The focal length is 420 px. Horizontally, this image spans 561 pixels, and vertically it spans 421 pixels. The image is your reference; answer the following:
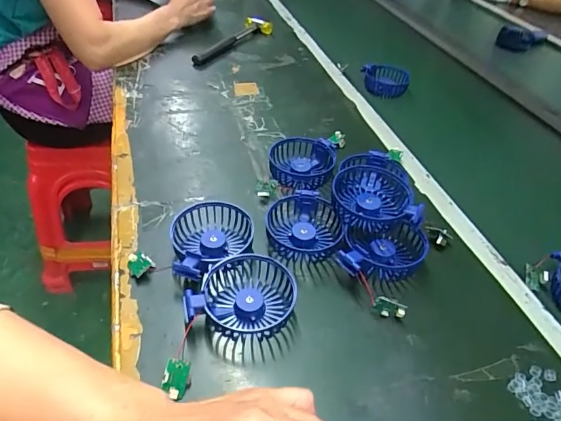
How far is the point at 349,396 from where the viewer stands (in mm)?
361

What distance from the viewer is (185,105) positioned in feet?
2.281

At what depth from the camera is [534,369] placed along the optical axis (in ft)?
1.250

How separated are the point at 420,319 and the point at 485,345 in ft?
0.204

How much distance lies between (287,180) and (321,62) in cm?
38.6

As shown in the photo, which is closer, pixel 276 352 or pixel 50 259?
pixel 276 352

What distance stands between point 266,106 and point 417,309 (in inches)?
16.33

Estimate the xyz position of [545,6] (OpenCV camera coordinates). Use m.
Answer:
(0.852, -0.656, 1.349)

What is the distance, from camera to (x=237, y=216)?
19.13 inches

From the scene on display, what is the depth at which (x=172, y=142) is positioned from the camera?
62.1 cm

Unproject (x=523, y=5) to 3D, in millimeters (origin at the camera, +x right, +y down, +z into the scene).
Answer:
(791, -665, 1364)

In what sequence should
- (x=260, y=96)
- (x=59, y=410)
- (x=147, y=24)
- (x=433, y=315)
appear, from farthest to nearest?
(x=147, y=24), (x=260, y=96), (x=433, y=315), (x=59, y=410)

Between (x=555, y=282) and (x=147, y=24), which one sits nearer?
(x=555, y=282)

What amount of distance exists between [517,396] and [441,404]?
6.8 centimetres

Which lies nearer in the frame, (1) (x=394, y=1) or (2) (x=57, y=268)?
(2) (x=57, y=268)

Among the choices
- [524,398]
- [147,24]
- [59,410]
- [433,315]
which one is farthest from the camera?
[147,24]

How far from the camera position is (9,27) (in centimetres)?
74.7

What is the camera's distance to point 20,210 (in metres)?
1.331

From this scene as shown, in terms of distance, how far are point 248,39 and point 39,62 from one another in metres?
0.408

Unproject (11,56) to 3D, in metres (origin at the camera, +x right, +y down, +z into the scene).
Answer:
(-0.500, -0.286, 0.781)

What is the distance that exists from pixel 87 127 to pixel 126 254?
0.537 m

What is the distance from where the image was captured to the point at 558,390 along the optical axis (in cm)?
36.7

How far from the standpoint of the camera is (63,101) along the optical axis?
82.9 cm
